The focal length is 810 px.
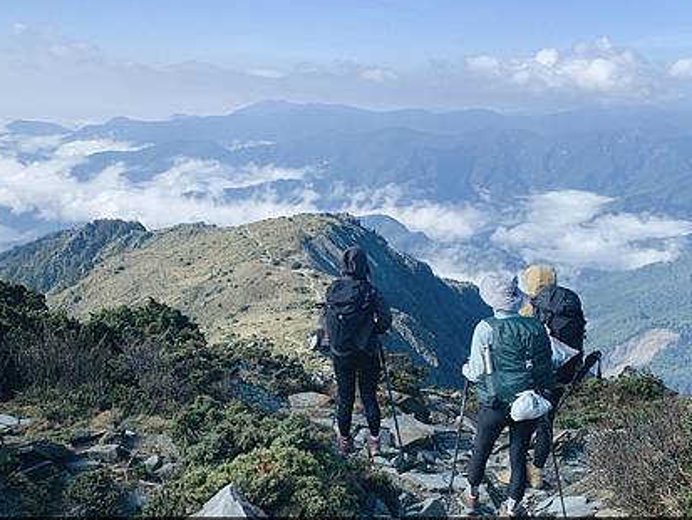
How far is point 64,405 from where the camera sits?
10.2m

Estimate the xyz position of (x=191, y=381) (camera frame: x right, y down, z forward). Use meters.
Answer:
(-2.17, 1.71, 11.22)

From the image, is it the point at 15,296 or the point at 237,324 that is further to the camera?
the point at 237,324

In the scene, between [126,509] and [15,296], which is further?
[15,296]

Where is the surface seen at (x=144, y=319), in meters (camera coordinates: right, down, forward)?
(-3.85, 1.14, 15.22)

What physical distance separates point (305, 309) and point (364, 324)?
206 feet

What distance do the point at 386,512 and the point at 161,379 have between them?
427 centimetres

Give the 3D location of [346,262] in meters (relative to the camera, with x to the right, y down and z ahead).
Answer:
(0.00, 0.03, 8.88)

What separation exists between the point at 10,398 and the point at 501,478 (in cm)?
644

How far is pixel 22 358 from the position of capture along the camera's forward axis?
11.1 m

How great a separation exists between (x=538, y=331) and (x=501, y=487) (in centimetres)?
263

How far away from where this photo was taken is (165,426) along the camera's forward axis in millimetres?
9629

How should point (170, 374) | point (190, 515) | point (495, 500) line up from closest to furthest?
point (190, 515), point (495, 500), point (170, 374)

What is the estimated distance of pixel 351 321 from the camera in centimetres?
871

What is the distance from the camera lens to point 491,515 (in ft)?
25.5

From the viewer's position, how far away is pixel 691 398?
10881mm

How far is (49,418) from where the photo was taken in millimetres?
9788

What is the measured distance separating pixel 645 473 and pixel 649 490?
0.16m

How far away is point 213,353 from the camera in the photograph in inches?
554

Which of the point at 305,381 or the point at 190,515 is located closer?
the point at 190,515

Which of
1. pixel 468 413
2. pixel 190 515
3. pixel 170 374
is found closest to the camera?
pixel 190 515

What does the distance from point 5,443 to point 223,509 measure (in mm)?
3495

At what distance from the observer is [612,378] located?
53.0 feet
